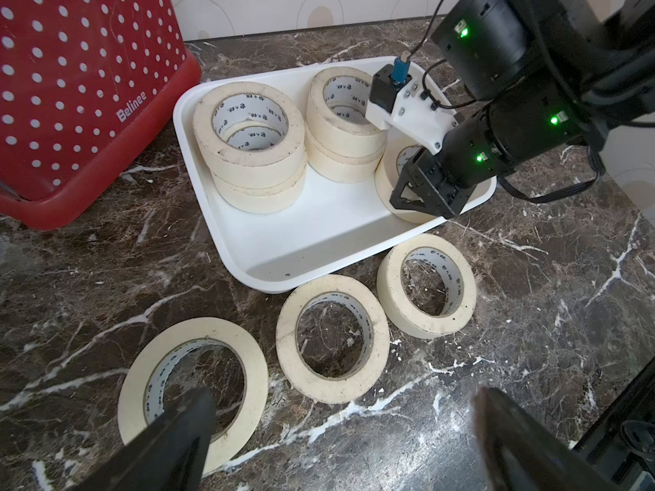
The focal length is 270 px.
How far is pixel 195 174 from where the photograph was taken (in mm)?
275

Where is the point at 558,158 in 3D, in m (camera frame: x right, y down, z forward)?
(0.438, -0.154, 0.494)

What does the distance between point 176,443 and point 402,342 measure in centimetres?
27.9

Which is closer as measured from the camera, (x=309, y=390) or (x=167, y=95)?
(x=309, y=390)

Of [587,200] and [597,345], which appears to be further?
[587,200]

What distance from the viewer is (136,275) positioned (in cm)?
30.4

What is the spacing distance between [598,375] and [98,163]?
25.33 inches

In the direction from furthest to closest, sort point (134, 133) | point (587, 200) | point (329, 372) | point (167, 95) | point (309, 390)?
point (587, 200)
point (167, 95)
point (134, 133)
point (329, 372)
point (309, 390)

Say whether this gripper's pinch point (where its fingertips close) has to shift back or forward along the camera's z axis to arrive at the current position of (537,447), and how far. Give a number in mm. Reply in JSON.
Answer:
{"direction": "back", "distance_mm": 31}

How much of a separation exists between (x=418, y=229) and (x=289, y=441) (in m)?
0.237

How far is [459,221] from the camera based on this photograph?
0.400 m

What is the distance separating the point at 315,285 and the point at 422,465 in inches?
8.00

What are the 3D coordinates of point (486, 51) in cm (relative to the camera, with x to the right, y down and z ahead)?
(10.6, -12.0, 17.5)

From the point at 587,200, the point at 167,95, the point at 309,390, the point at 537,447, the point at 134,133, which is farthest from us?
the point at 587,200

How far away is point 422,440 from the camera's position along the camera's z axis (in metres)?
0.285

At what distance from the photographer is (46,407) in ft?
0.828

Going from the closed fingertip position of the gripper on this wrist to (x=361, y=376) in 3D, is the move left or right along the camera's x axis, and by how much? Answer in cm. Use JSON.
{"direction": "right", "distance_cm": 2.7}

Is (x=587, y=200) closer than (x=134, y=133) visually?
No

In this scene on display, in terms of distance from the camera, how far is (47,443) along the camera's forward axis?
0.799ft

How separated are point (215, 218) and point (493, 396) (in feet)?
0.830

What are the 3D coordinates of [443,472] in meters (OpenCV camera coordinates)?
(0.121, 0.219, 0.276)

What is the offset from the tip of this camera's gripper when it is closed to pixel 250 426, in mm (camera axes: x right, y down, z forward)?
(-70, 92, 142)

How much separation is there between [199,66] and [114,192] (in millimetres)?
202

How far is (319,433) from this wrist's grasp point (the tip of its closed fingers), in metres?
0.218

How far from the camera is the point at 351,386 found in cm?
26.0

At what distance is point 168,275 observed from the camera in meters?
0.309

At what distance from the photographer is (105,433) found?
25.1cm
